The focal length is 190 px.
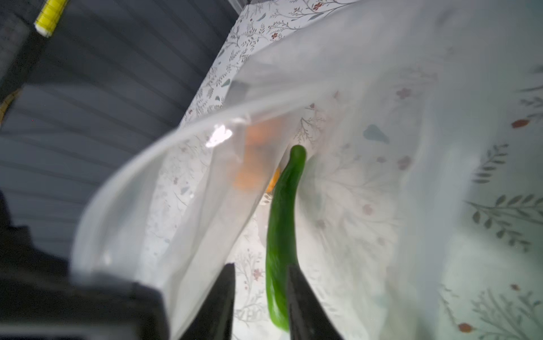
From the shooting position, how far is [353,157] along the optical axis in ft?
0.766

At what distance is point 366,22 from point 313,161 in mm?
212

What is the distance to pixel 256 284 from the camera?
0.256 metres

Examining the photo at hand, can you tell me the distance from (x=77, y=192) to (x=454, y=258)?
70.7 cm

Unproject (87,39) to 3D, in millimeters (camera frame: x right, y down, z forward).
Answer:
(-362, -246, 397)

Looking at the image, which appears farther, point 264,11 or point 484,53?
point 264,11

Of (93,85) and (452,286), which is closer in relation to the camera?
(452,286)

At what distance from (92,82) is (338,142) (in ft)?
1.743

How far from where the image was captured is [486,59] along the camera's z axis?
0.618ft

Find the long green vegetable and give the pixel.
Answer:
(282,224)

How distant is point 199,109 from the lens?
19.34 inches

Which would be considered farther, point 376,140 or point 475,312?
point 376,140

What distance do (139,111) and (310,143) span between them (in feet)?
1.531

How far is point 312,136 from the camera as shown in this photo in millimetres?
276

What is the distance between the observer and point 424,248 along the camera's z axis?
17.3cm

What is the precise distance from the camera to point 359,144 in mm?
234

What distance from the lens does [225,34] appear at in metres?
0.578

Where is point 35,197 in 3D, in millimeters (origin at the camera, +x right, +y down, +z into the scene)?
(-520, 69, 436)
